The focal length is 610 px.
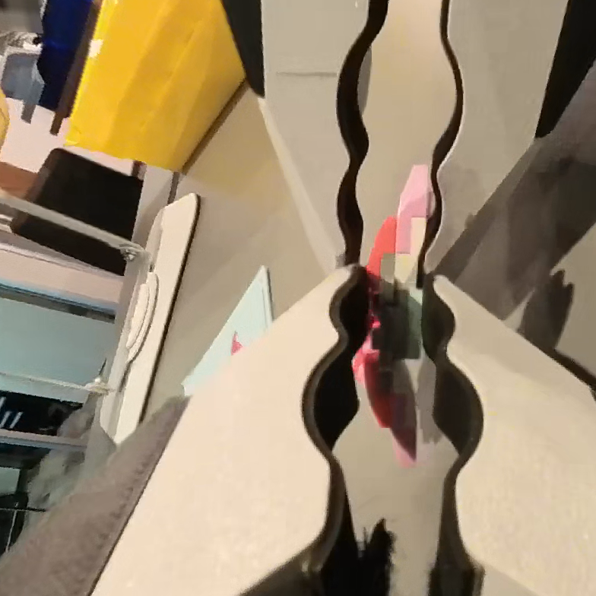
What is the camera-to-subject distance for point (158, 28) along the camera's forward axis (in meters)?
0.482

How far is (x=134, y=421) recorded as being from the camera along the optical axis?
1.724 feet

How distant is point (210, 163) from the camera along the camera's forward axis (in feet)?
1.829

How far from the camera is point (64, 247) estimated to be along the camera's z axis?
305.2 cm

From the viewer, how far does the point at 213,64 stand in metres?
0.509
